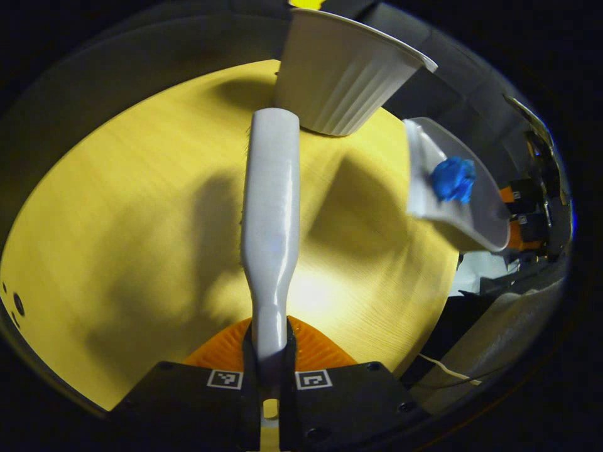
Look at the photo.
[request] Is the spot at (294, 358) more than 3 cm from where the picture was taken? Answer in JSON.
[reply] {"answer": true}
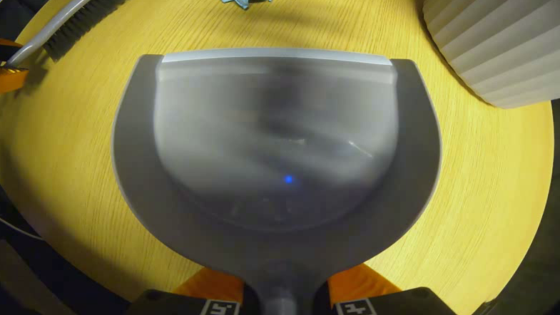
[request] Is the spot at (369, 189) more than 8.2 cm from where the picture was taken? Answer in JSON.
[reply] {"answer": true}
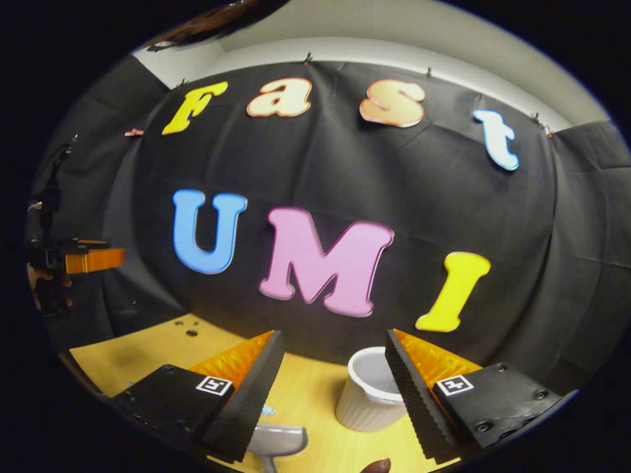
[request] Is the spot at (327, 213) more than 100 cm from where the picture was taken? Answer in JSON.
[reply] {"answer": false}
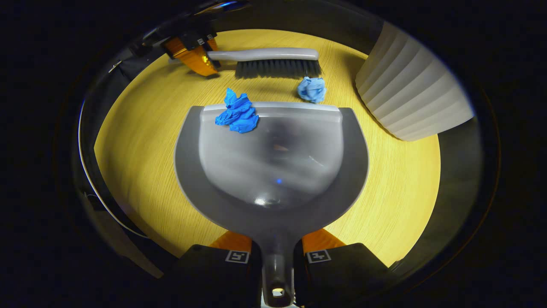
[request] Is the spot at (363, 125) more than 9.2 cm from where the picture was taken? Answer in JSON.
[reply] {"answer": true}
